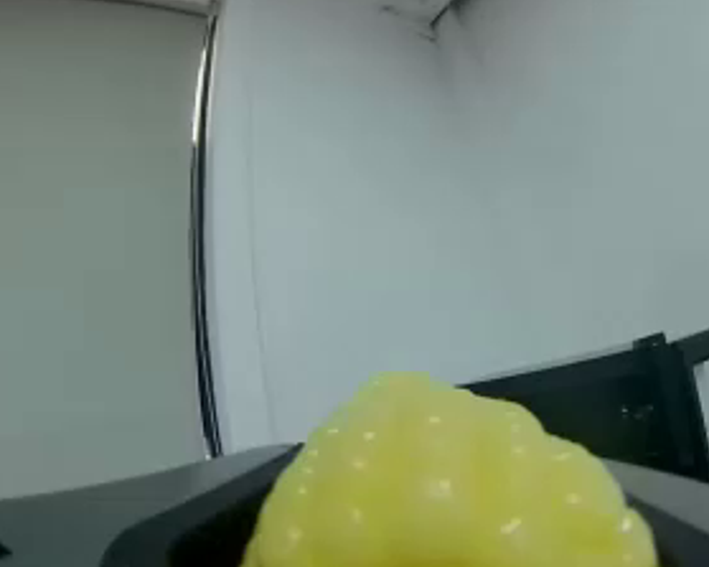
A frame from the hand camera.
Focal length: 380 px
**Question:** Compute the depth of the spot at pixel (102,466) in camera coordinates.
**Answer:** It's 89.7cm away.

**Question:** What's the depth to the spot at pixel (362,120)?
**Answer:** Depth: 128.1cm.

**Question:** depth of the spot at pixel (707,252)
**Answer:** Around 76.0cm.

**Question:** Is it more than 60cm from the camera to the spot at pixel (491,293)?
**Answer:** yes

